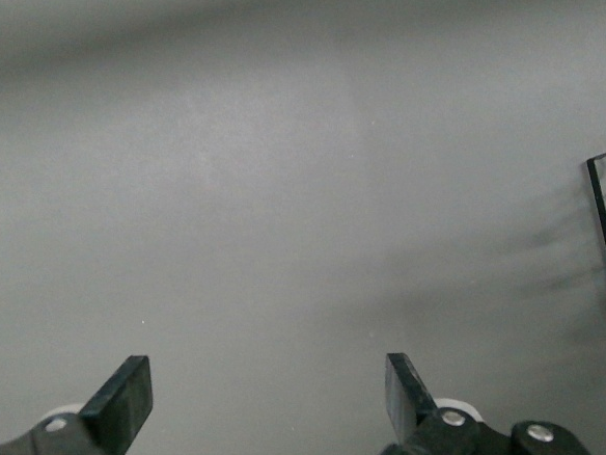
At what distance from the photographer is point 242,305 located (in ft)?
1.871

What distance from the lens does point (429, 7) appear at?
0.518 m

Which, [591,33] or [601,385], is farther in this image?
[601,385]

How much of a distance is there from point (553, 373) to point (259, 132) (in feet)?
1.743

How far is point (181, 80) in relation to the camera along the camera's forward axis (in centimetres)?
53.6

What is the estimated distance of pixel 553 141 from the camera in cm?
53.3

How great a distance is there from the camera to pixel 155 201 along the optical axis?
55.5cm

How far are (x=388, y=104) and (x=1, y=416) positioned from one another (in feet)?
2.405

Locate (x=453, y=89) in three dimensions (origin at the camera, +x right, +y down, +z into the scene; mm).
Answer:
(197, -180, 529)

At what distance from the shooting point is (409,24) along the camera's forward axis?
52.1 centimetres

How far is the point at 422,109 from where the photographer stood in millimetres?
532

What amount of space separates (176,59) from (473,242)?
47.1 cm

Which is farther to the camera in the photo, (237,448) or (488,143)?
(237,448)

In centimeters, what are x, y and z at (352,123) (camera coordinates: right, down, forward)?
(6.5, -13.9, 53.7)

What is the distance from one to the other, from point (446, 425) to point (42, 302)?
637 millimetres

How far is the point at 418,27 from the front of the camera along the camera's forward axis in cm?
52.1

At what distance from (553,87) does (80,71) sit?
24.78 inches

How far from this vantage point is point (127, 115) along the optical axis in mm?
543

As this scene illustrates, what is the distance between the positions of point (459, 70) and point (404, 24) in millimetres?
93

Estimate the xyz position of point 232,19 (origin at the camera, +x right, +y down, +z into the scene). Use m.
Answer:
(-0.092, -0.274, 0.525)
